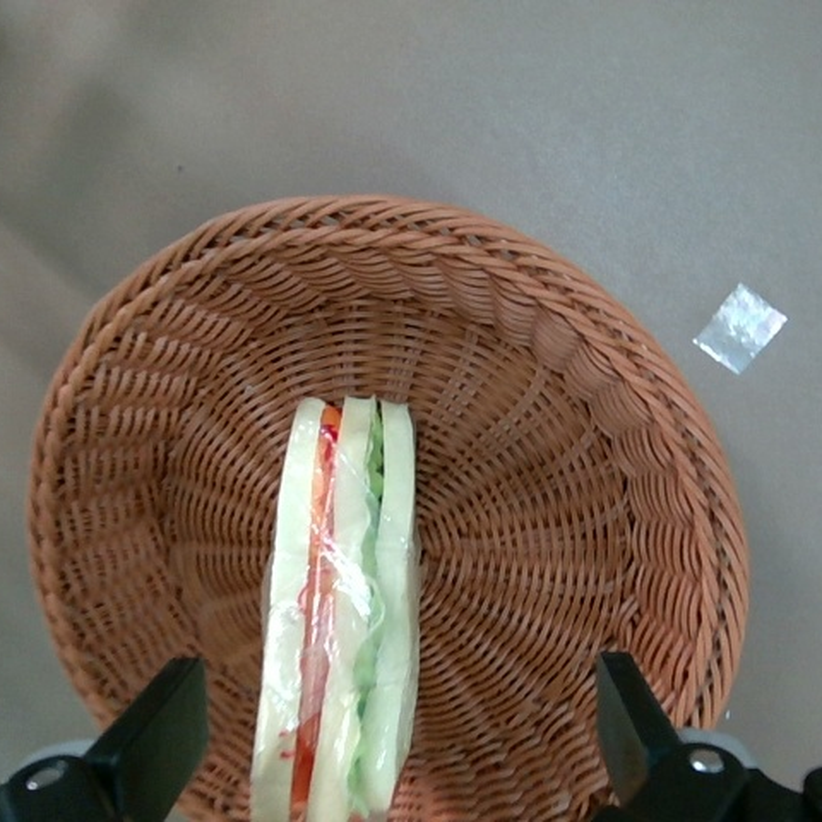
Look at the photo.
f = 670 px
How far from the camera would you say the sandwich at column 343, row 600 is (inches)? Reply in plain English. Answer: Relative to the camera, the sandwich at column 343, row 600 sits at a depth of 8.6 in.
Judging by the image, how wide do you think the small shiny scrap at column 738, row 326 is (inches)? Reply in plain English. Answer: A grasp on the small shiny scrap at column 738, row 326 requires a jaw opening of about 1.2 in.
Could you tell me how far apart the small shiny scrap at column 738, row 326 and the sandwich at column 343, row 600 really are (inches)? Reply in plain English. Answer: A straight line from the small shiny scrap at column 738, row 326 to the sandwich at column 343, row 600 would be 7.3 in long.
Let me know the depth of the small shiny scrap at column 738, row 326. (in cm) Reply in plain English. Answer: The camera is separated from the small shiny scrap at column 738, row 326 by 26.6 cm.
